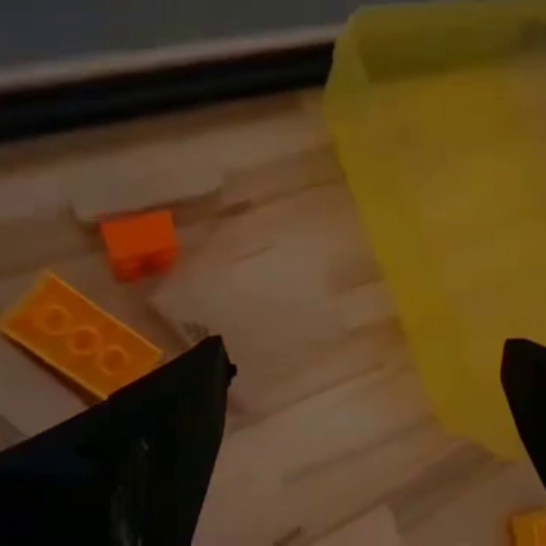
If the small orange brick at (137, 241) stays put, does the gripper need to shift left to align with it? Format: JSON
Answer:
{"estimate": true}
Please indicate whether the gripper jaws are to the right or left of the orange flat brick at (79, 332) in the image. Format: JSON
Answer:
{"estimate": "right"}
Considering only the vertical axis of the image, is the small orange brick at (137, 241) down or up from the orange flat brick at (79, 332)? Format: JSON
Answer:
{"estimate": "up"}
